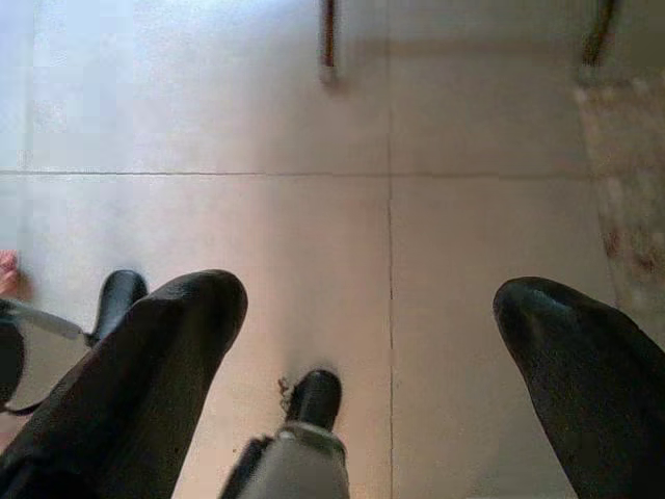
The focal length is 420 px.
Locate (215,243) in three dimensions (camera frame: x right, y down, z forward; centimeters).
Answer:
(-17.6, -0.1, 63.1)

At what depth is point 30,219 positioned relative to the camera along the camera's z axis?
64.1cm

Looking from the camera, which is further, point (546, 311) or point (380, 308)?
point (380, 308)

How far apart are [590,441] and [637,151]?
75.0 centimetres

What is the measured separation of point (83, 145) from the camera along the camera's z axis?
64.8 cm

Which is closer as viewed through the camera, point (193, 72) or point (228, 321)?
point (228, 321)

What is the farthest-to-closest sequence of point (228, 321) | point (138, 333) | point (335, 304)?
point (335, 304) > point (228, 321) > point (138, 333)

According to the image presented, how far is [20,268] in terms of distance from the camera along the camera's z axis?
63.6 centimetres

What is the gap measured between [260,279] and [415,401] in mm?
286

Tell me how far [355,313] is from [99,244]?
40.0 centimetres

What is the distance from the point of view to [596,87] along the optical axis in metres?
0.667

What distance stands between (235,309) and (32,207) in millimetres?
700

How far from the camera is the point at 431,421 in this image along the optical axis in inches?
23.72

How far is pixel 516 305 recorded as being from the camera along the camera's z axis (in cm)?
9.3

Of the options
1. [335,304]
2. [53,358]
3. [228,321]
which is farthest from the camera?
[335,304]

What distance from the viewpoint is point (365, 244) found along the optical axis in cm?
63.1

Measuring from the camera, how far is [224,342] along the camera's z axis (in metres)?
0.096

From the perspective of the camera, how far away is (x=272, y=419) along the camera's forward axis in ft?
1.971

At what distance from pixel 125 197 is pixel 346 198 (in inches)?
13.28

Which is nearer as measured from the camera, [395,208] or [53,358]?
[53,358]

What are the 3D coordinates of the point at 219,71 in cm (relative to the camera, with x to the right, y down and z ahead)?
(-17.8, -27.4, 66.2)

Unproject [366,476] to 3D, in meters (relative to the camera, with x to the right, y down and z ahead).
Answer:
(0.047, 0.328, 0.594)

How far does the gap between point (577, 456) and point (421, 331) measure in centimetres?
55.6
